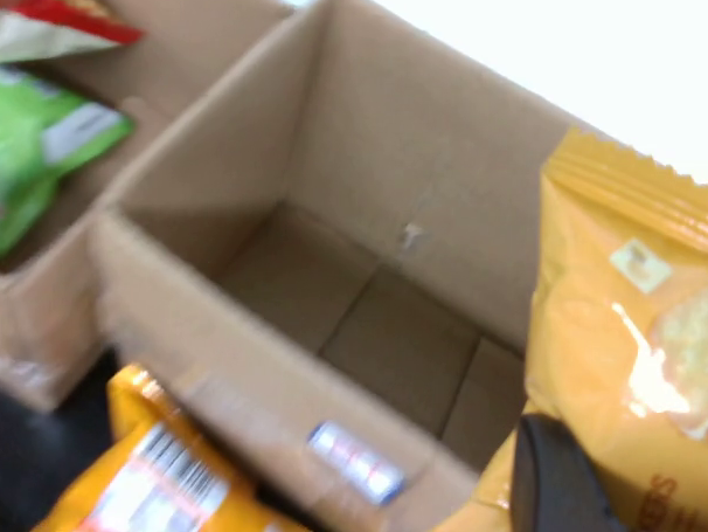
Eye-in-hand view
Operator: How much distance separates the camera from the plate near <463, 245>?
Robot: There isn't a plate in this view.
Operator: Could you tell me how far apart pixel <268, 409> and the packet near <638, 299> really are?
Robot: Around 0.215 m, point to point.
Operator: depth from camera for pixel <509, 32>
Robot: I'd say 0.392 m.
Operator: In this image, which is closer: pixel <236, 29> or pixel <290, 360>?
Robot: Pixel <290, 360> is nearer.
